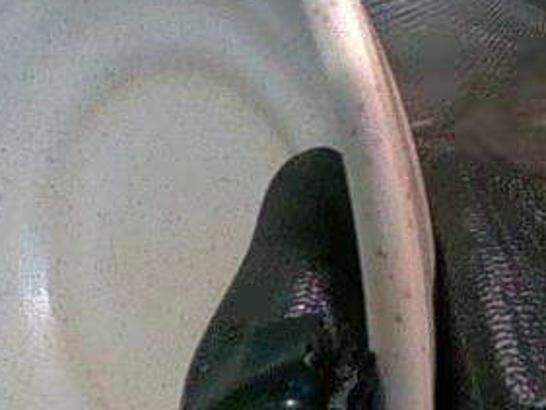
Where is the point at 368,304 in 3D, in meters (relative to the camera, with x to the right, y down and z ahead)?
(0.008, 0.008, 0.065)

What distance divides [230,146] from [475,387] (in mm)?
70

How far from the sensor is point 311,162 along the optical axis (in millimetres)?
81

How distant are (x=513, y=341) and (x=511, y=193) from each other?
1.8 centimetres

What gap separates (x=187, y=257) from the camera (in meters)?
0.13

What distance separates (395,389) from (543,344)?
12mm

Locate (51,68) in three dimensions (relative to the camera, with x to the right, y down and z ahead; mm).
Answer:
(-40, -25, 144)

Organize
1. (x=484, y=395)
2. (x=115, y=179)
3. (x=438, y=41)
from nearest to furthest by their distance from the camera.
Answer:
(x=484, y=395), (x=115, y=179), (x=438, y=41)

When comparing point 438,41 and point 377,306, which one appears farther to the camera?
point 438,41

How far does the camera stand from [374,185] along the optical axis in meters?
0.06

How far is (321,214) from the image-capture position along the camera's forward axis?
73 mm

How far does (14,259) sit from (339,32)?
0.11m

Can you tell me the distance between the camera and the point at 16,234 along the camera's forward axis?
0.15 meters

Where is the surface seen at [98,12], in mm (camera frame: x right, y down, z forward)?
(-30, -33, 134)

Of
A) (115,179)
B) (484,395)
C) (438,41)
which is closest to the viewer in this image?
(484,395)

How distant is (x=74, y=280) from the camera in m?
0.15

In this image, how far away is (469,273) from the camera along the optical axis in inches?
2.60

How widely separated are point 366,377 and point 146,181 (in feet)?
0.27

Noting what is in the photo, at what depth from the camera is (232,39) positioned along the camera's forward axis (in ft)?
0.38

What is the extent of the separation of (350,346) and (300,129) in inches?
2.00

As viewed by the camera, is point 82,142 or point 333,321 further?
point 82,142

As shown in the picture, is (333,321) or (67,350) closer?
(333,321)

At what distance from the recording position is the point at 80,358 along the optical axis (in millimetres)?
151
